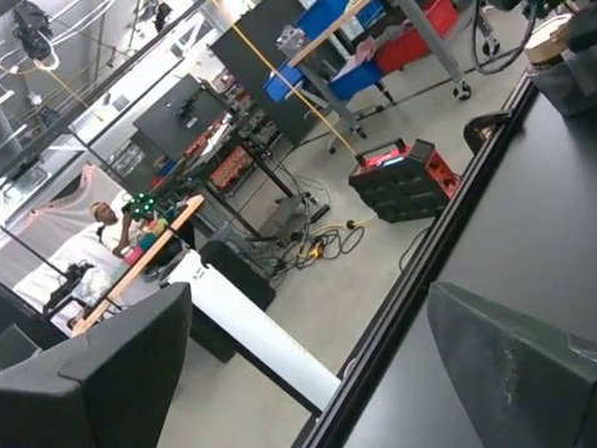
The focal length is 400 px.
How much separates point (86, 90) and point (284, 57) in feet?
6.617

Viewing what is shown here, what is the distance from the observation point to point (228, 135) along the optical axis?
321.1cm

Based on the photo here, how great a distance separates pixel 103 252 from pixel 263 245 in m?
1.315

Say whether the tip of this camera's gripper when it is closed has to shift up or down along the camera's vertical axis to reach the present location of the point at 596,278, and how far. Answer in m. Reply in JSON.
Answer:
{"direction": "down", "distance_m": 0.029}

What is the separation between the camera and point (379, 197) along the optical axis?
2303 millimetres

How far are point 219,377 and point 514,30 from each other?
3.298m

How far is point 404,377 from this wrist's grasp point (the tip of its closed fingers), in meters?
0.380

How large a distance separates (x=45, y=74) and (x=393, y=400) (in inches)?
174.42

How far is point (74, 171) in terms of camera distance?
3592 millimetres

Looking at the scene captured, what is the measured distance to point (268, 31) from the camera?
4.105 m

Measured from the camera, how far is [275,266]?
3.122 m

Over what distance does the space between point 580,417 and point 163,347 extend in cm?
7.4

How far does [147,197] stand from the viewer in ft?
10.077

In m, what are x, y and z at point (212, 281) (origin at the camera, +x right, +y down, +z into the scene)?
(-0.280, 0.187, 1.283)

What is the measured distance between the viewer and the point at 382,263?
7.297 ft

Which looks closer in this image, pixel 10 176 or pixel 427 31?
pixel 427 31

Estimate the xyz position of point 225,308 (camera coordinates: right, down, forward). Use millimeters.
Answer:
(-241, 276, 1311)

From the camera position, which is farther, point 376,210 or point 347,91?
point 347,91

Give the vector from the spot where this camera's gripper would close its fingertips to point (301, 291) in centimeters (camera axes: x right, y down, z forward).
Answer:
(1.2, 42.2, 251.9)

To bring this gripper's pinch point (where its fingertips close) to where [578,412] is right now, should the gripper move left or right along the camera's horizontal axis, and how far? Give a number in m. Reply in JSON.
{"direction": "right", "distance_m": 0.039}

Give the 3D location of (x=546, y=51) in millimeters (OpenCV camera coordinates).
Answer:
(318, -221, 535)

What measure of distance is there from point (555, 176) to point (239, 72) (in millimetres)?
4635

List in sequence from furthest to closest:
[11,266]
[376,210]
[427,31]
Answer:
[11,266], [427,31], [376,210]

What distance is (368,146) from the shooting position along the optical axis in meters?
3.655

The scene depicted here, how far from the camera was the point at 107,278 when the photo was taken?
2.630 meters

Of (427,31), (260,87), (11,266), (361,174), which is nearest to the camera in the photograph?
(361,174)

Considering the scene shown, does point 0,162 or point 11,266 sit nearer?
point 11,266
